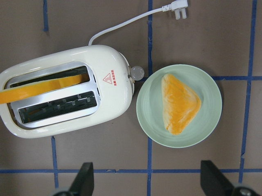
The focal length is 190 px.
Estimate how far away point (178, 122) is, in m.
0.424
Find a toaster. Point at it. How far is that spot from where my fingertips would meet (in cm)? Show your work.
Where the fingertips would meet: pixel (145, 166), depth ~ 16.0 cm
Toaster: pixel (110, 110), depth ~ 30.5 cm
Forward = object depth - fingertip depth = 30.5 - 16.0 = 14.5 cm
Right of the fingertips ~ -4.6 cm
Down from the fingertips ~ -3.8 cm
Distance = sqrt(forward**2 + right**2 + down**2) = sqrt(14.5**2 + (-4.6)**2 + (-3.8)**2) = 15.7 cm
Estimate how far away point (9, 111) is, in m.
0.308
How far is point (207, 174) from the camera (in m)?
0.134
